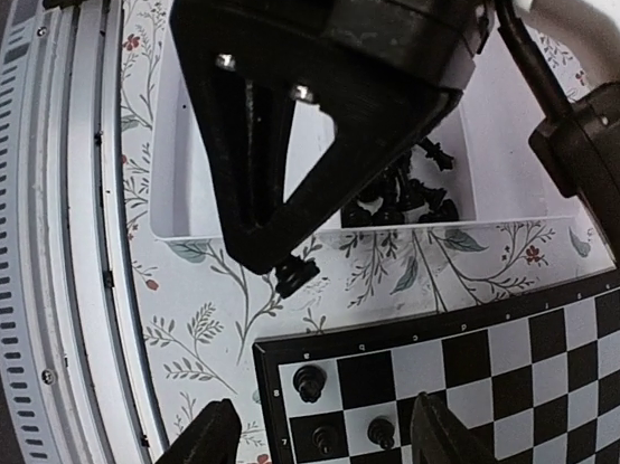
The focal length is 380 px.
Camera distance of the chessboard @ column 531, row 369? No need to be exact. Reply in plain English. The camera is 210 mm from the chessboard @ column 531, row 369.
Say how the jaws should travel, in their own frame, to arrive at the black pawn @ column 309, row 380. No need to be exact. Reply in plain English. The hand-frame displacement from the fingertips to the black pawn @ column 309, row 380 is 5 mm left, 74 mm down and 79 mm forward.
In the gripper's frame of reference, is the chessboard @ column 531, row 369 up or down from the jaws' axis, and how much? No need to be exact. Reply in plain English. The gripper's vertical error to the chessboard @ column 531, row 369, expressed in its own frame, is 89 mm down.
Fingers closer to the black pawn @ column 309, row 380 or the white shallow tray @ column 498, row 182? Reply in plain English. It's the black pawn that's closer.
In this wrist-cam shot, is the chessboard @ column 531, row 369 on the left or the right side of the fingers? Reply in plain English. For the chessboard @ column 531, row 369, it's right.
